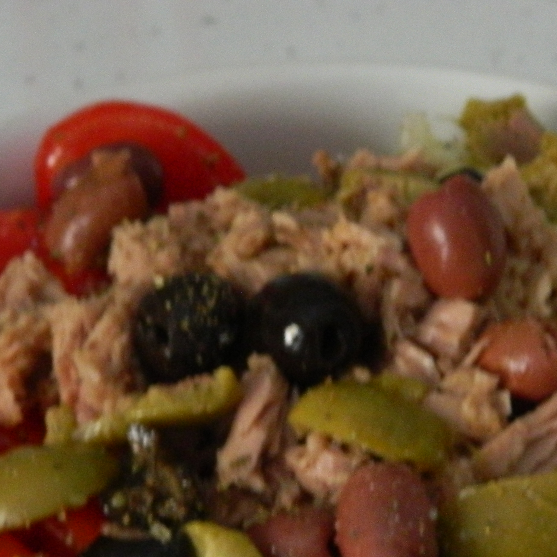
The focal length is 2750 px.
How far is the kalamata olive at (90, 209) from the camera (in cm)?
53.9
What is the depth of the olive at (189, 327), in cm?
49.5
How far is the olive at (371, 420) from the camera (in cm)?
47.0
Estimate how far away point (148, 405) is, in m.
0.46
